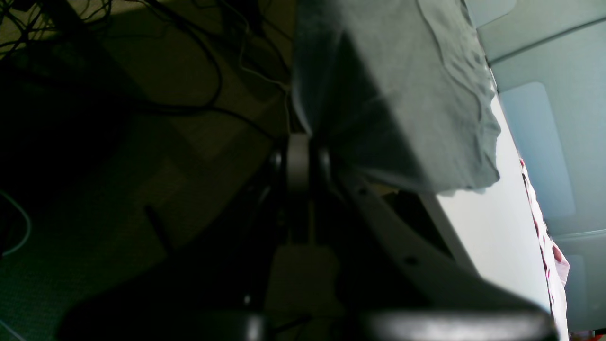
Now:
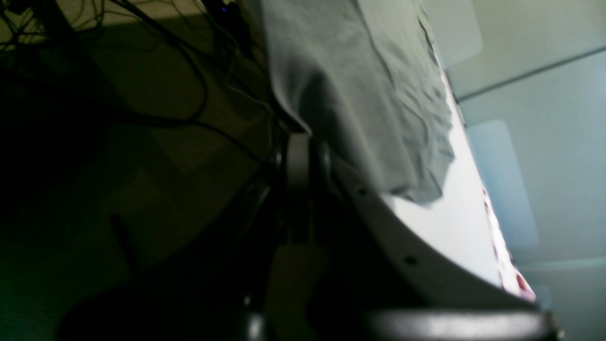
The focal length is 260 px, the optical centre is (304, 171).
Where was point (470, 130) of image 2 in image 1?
[503, 95]
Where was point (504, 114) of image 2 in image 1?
[543, 75]
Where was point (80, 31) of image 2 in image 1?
[90, 23]
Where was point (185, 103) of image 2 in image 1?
[200, 89]
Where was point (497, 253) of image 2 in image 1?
[537, 227]
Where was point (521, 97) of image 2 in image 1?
[563, 55]
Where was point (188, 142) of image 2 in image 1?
[207, 129]
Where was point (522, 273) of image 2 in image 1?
[558, 244]
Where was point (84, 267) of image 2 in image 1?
[122, 257]
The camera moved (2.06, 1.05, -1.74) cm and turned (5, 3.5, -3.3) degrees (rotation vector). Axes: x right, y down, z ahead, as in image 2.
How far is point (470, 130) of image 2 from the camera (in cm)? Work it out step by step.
In image 1: (503, 95)
Lens distortion: small
Without the rotation = (503, 95) rotated by (-5, -3.5, 3.3) degrees = (479, 132)
Parallax in x = 479 - 470 = 9 px, too small to triangulate
Estimated depth: about 82.9 cm
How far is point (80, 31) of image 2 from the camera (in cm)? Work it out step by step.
In image 1: (90, 23)
Lens distortion: small
Without the rotation = (90, 23) rotated by (-5, -3.5, 3.3) degrees = (82, 33)
Parallax in x = 82 - 80 = 2 px, too small to triangulate
Estimated depth: about 67.9 cm
